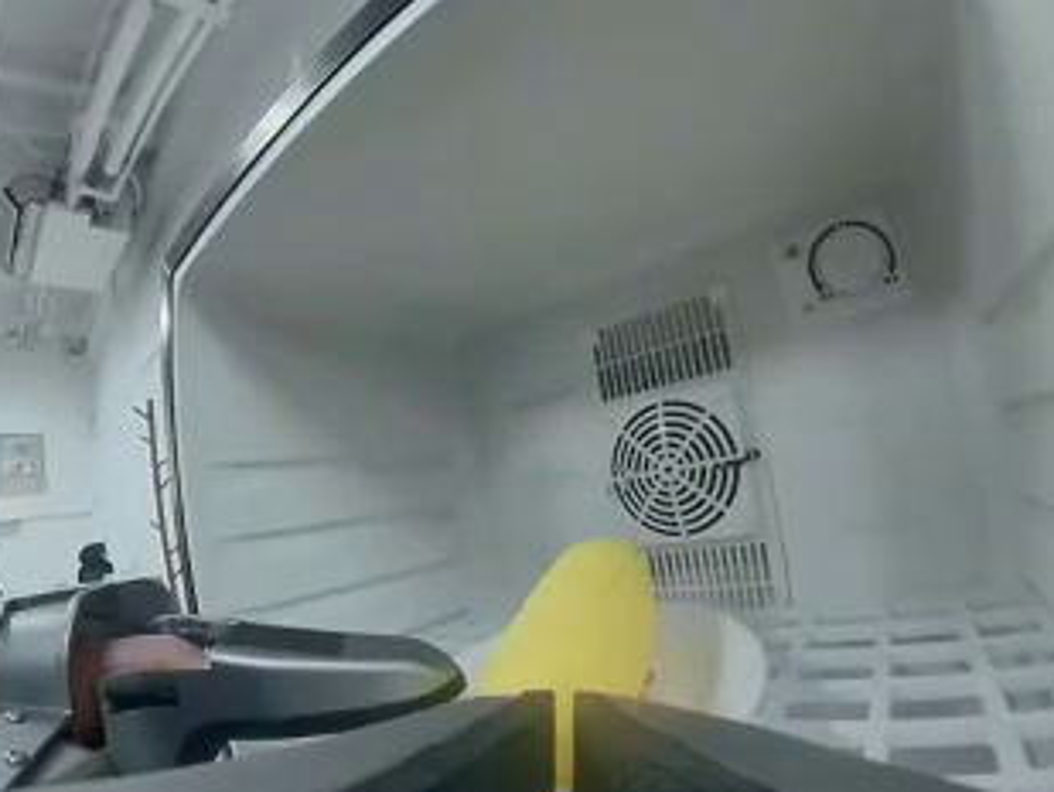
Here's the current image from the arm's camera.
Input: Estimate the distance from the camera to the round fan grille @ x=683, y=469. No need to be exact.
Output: Roughly 29 cm
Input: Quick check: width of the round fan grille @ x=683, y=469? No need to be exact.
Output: Roughly 8 cm
